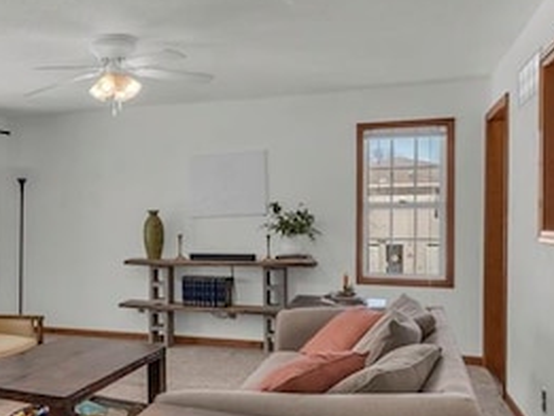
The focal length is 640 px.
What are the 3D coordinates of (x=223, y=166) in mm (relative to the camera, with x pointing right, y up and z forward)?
(-542, 399, 6238)

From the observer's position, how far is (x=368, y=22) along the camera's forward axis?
3.95 metres

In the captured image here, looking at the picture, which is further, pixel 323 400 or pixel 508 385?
pixel 508 385

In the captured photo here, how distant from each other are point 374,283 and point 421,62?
1974mm

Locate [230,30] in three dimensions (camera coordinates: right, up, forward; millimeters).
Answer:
(-302, 1069, 3910)

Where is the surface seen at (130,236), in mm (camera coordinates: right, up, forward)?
(-1518, -297, 6425)

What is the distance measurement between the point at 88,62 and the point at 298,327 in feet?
7.61

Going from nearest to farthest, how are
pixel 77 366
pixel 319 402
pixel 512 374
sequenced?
pixel 319 402 → pixel 77 366 → pixel 512 374

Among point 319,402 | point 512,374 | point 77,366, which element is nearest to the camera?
point 319,402

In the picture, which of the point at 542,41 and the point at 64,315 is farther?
the point at 64,315

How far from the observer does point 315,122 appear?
241 inches

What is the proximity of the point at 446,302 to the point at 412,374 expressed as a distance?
3.77 meters

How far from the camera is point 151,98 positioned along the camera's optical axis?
598 cm

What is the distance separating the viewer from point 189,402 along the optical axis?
2.03m

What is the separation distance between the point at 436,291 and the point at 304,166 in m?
1.55

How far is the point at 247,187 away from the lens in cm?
619

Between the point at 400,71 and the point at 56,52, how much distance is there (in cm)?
268

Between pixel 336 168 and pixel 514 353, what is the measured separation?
7.37 ft

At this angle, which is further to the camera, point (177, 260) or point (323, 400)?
point (177, 260)

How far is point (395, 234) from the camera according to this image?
19.8ft

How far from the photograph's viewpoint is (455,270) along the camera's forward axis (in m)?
5.86

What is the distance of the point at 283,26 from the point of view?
3.91 m

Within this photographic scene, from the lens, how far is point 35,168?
21.8 feet
